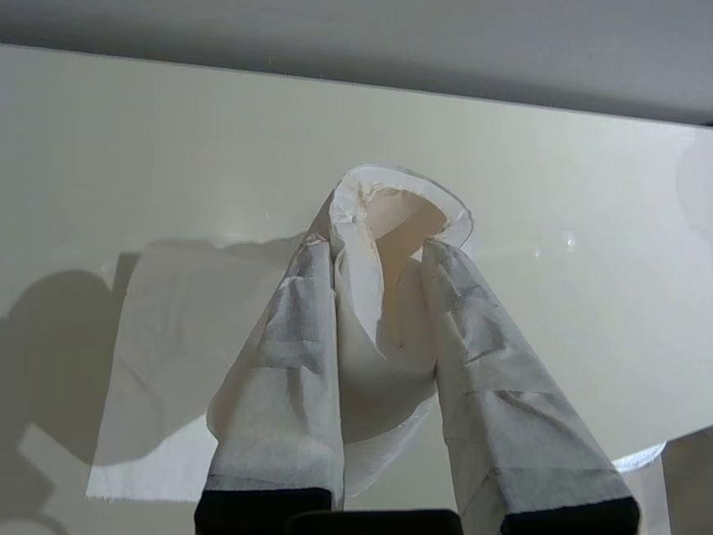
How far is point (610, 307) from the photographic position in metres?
0.51

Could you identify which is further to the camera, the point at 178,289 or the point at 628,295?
the point at 628,295

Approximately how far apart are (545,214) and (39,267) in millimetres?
398

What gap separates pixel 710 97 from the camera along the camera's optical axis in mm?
550

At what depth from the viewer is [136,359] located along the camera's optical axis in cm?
29.6

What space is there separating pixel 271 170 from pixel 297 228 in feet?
0.14

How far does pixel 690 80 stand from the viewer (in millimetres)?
502

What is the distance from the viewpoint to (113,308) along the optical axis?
29.4 centimetres

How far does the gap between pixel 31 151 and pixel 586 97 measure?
1.508 ft

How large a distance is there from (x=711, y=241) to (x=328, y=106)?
1.565 feet

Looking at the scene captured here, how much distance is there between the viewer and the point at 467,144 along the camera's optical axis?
445mm

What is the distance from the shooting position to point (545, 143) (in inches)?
19.32

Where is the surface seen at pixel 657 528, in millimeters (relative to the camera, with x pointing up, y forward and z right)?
(-389, 789, 447)

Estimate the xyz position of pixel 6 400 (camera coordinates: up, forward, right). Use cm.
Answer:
(-7.0, 26.2, -18.3)

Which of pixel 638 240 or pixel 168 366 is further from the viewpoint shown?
pixel 638 240

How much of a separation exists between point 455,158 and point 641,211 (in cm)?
23.6

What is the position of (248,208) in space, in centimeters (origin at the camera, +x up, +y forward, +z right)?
(3.8, 34.3, -7.2)

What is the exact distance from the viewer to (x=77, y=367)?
0.920ft

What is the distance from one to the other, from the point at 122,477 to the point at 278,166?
216mm

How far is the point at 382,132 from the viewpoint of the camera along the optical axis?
1.325 feet
